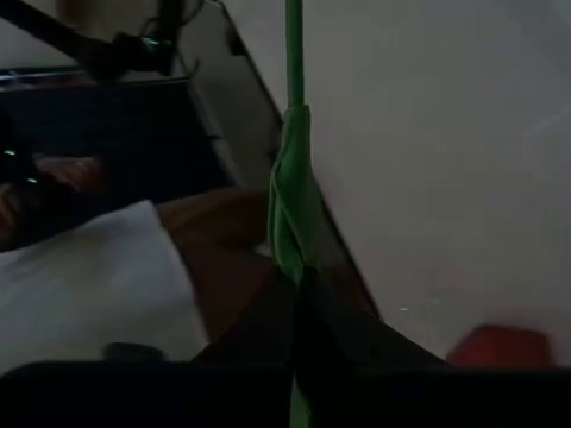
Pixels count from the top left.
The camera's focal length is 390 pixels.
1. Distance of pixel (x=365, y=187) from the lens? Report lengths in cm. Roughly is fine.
approximately 41 cm
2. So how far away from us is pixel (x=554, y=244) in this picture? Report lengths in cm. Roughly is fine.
approximately 27 cm
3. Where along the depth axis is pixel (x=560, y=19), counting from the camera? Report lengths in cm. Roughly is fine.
approximately 24 cm
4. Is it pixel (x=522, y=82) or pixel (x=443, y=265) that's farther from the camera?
pixel (x=443, y=265)
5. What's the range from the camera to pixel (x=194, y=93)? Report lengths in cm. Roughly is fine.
approximately 267 cm
